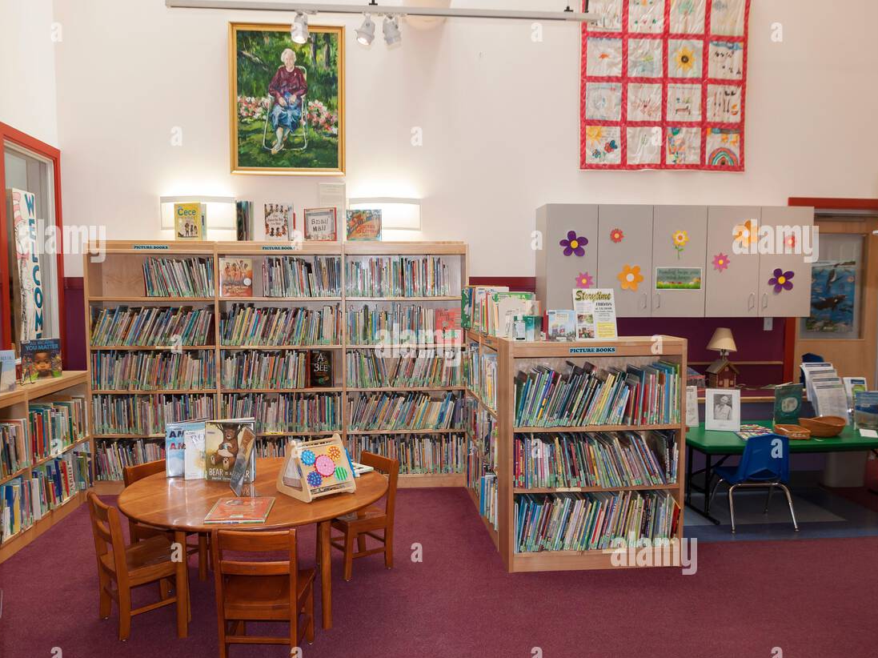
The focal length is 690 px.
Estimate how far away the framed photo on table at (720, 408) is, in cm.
542.6
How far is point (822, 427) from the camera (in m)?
5.285
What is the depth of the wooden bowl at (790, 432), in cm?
528.9
